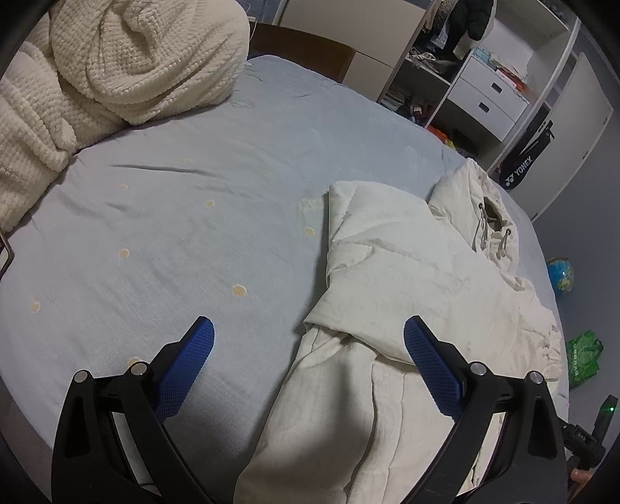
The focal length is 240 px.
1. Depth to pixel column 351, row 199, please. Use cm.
29.6
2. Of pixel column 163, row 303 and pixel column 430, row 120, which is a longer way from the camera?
pixel column 430, row 120
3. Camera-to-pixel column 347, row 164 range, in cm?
42.6
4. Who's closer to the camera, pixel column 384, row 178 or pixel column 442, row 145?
pixel column 384, row 178
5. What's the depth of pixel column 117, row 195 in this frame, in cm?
22.0
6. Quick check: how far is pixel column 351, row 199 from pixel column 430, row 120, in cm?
151.3
